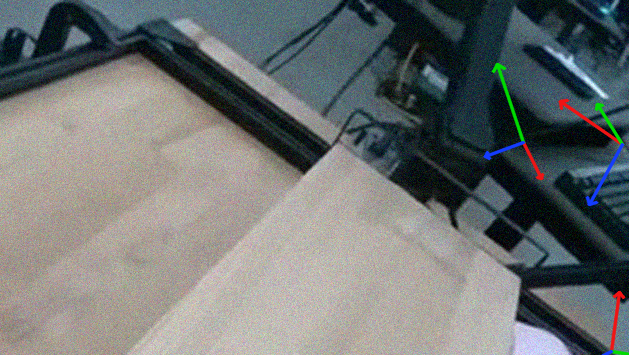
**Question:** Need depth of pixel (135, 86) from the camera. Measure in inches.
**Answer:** 32.9

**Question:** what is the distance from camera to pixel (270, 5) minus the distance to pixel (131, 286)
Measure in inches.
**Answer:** 141.0

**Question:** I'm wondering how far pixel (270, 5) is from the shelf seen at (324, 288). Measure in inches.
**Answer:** 151.5

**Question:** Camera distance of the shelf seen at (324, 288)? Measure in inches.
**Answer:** 17.7

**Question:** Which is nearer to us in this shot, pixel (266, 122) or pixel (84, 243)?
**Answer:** pixel (84, 243)

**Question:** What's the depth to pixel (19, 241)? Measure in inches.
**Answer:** 21.6

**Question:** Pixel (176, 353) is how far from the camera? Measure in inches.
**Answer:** 13.4

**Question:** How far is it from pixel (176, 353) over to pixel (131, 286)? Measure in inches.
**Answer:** 9.8

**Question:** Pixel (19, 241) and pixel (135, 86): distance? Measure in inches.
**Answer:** 12.7

